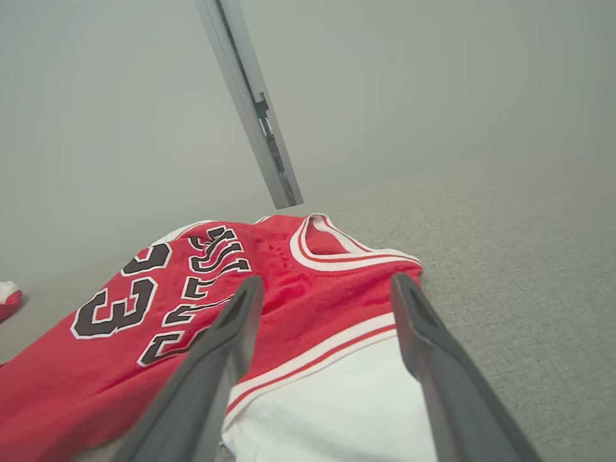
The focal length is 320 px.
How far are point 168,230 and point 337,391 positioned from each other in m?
0.697

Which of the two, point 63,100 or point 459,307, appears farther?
point 63,100

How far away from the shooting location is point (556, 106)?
0.631 metres

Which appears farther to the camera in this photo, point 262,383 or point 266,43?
point 266,43

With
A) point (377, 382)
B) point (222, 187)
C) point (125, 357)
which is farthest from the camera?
point (222, 187)

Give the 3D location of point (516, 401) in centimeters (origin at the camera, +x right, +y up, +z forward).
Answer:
(11.3, -9.3, 16.4)

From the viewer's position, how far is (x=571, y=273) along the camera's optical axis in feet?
0.720

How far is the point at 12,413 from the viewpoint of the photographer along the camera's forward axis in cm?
22.9

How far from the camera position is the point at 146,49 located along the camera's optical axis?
0.609 m

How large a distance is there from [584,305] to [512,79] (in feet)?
1.947

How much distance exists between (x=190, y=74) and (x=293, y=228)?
1.524 feet

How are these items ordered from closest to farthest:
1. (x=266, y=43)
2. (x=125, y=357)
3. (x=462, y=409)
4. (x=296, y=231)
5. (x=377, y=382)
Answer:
(x=462, y=409)
(x=377, y=382)
(x=125, y=357)
(x=296, y=231)
(x=266, y=43)

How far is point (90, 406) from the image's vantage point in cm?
19.3

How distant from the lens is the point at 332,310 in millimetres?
225

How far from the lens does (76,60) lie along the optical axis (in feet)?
2.013

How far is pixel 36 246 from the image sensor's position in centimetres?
79.6

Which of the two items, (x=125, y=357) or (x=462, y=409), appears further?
(x=125, y=357)

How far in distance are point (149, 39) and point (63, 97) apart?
218 millimetres

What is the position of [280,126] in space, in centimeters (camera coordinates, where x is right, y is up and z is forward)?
(-5.7, 22.5, 67.9)

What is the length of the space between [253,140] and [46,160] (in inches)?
17.91

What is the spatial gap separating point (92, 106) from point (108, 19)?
0.169 metres

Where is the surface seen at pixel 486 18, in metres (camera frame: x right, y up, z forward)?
(0.335, 0.401, 0.567)

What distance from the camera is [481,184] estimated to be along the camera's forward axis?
356 mm
